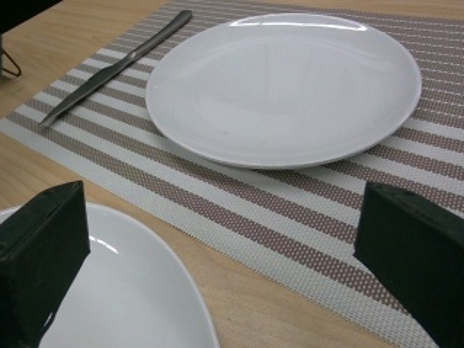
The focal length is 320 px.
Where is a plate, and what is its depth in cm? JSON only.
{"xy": [281, 91], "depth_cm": 25.1}
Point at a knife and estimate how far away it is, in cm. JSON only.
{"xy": [104, 76], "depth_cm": 31.0}
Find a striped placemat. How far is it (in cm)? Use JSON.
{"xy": [275, 217], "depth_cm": 18.2}
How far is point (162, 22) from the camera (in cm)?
38.3
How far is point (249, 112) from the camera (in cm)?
24.0
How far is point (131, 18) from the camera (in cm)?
40.8
